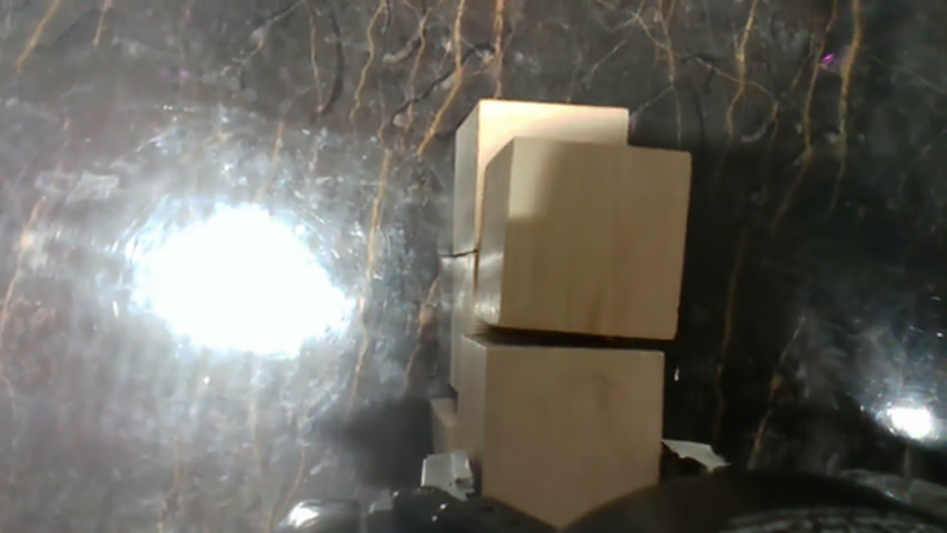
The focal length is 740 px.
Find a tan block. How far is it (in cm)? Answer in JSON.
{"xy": [563, 407], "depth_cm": 19.4}
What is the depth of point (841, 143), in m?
0.307
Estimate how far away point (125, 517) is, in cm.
27.4
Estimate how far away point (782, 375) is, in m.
0.306
